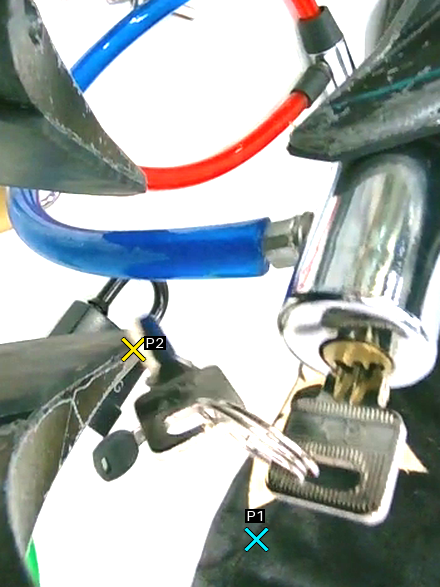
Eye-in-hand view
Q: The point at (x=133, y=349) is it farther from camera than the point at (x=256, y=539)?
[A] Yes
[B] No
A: B
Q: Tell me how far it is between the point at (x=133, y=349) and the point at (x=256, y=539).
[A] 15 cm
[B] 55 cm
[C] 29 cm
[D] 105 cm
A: C
